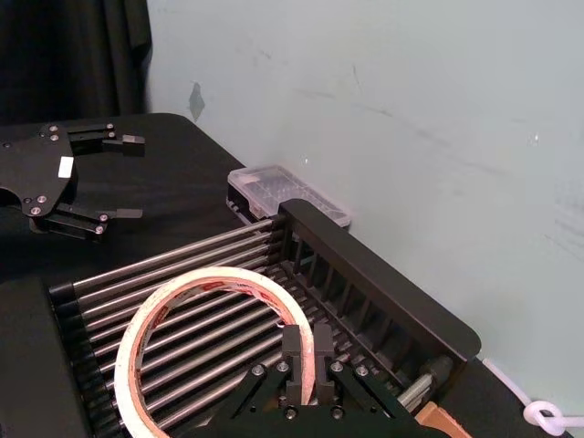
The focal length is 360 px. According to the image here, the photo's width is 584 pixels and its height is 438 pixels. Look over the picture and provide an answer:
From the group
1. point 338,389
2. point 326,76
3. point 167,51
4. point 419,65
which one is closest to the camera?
point 338,389

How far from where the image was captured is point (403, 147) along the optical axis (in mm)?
350

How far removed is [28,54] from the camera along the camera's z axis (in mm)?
797

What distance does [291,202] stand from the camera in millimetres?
371

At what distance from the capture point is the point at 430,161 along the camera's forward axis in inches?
13.05

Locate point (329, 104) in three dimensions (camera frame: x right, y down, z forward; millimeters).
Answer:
(41, -140, 418)

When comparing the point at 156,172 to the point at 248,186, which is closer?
the point at 248,186

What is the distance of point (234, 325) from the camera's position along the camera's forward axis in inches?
12.87

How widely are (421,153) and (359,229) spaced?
128mm

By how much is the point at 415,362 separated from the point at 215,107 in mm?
550

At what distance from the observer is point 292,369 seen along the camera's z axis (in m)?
0.15

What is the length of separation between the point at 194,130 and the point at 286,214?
44.5 centimetres

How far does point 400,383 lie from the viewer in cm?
28.8

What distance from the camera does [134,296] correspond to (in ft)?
0.97

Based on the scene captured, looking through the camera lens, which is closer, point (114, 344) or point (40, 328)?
point (40, 328)

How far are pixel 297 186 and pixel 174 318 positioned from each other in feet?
0.78

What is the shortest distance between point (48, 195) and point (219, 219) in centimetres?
23.4

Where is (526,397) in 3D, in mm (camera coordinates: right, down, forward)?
(202, 151, 310)

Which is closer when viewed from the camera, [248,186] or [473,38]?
[473,38]

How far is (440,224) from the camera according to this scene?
0.34 meters

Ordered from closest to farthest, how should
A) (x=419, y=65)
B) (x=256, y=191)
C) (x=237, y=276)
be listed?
(x=237, y=276)
(x=419, y=65)
(x=256, y=191)

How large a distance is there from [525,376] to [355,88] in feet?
1.04

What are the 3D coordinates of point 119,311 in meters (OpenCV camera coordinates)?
(-0.146, 0.073, 0.297)
